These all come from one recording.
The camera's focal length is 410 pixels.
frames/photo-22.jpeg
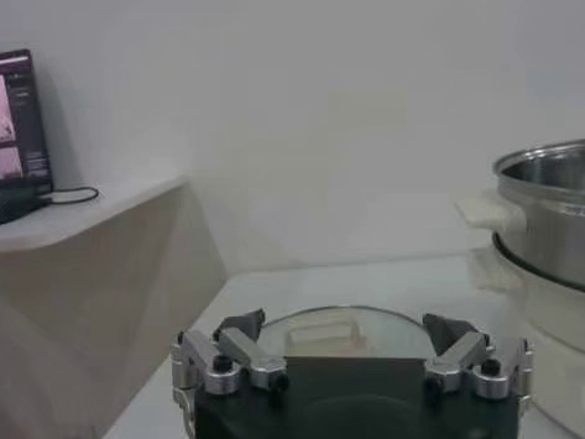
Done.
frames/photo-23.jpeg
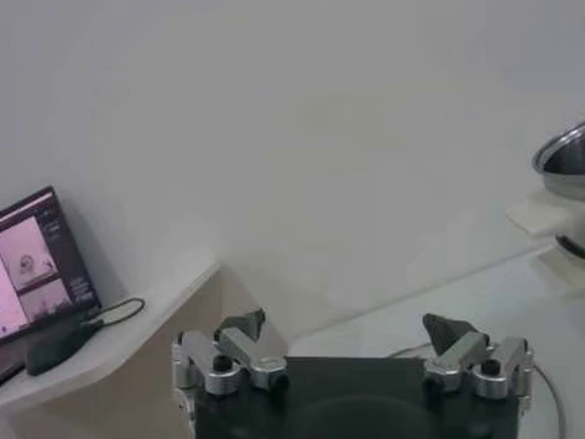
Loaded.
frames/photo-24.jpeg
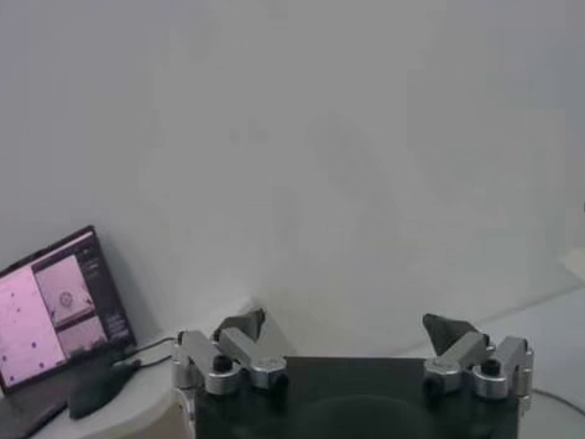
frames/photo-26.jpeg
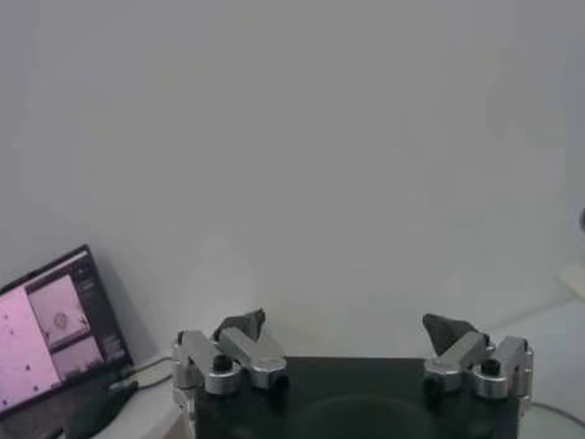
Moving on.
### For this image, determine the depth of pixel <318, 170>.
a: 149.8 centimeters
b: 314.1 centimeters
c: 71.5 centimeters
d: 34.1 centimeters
c

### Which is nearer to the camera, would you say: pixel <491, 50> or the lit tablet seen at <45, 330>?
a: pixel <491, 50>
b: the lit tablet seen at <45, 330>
a

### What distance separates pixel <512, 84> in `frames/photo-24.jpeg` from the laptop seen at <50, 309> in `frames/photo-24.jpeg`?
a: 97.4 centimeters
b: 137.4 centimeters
a

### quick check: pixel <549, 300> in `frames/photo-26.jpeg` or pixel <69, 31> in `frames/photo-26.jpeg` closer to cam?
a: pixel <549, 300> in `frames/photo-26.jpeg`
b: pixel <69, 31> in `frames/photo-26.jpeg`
a

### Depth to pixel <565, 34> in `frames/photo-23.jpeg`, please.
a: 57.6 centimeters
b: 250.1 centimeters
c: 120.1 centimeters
a

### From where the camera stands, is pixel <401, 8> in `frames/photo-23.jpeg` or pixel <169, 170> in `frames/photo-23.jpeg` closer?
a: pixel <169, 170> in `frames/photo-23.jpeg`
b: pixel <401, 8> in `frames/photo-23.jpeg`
b

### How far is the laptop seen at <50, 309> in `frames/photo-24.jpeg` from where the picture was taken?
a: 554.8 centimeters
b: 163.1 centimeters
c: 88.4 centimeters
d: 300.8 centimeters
c

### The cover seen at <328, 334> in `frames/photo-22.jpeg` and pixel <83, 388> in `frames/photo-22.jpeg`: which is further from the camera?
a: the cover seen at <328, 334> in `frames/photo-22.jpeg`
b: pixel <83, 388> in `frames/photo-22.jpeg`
b

